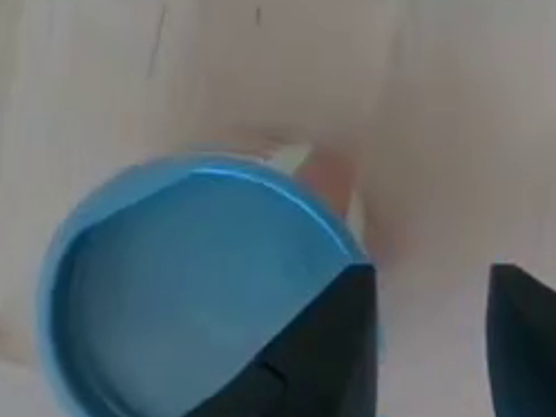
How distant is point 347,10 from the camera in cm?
18.1

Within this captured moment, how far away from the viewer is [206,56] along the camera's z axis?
187 mm

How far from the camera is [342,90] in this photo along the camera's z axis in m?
0.184

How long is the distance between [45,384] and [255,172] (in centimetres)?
11.1

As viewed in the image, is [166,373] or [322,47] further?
[322,47]

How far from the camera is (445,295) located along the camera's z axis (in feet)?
0.619

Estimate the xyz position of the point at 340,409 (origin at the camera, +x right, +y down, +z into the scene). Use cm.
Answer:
(0.6, 1.9, 6.9)

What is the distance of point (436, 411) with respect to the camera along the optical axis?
7.63 inches

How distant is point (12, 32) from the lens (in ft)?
0.631

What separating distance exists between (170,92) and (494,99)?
0.083 metres

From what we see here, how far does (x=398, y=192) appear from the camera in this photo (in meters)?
0.186

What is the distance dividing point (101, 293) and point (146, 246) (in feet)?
0.043

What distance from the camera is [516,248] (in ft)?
0.605

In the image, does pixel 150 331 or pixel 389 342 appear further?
pixel 389 342

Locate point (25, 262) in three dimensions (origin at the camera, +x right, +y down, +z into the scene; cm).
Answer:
(-6.7, 1.4, 20.1)

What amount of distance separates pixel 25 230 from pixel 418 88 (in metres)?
0.110

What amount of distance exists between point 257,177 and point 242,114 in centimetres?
6.1

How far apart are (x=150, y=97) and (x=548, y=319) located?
131mm

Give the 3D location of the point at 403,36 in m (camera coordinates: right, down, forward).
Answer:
(0.032, -0.043, 0.180)

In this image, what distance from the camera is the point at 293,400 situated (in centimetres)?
6.7

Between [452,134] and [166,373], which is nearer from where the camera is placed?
[166,373]
